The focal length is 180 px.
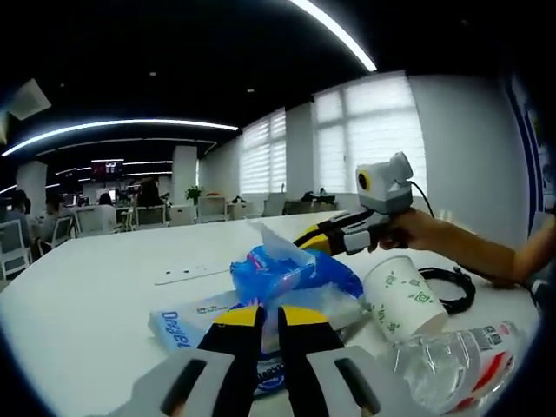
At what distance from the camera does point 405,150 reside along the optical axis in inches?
67.29

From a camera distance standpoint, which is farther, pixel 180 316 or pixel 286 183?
pixel 286 183

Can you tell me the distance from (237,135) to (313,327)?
17.175 feet

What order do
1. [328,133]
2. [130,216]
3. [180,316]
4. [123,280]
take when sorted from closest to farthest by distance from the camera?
[180,316] < [123,280] < [130,216] < [328,133]

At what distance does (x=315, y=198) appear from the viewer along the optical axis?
2.35 meters

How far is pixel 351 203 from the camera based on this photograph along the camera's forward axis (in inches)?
93.83

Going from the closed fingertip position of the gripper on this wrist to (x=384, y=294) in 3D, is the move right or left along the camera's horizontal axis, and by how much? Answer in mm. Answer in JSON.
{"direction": "right", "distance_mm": 100}

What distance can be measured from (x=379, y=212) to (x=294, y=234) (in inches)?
15.49

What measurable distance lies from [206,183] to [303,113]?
3755mm

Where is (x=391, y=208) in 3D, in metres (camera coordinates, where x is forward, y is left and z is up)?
(0.213, -0.157, 0.015)

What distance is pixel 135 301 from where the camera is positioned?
7.24 inches

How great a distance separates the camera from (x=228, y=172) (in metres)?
5.04

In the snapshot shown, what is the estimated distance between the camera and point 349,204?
2.41 m

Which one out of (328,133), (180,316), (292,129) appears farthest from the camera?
(292,129)

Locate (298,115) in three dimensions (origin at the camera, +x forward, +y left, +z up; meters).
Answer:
(2.960, -0.433, 1.918)

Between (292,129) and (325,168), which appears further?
(292,129)

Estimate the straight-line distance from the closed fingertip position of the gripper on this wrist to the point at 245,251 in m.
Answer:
0.32

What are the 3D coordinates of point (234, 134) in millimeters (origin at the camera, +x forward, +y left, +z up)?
(4706, 1143, 2415)

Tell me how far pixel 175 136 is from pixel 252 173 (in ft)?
8.28

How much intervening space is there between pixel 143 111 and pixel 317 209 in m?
3.98

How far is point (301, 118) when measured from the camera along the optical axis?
9.612 feet

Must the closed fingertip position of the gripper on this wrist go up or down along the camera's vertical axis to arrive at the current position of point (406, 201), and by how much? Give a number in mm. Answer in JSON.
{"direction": "up", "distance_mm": 77}

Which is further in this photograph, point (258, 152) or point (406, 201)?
point (258, 152)

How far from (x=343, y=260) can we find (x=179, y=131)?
16.796 feet

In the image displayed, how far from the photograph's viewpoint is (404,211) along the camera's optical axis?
214mm

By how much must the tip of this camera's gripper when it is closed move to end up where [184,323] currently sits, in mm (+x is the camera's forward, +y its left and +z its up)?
(14, 82, -47)

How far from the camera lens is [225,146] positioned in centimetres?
506.0
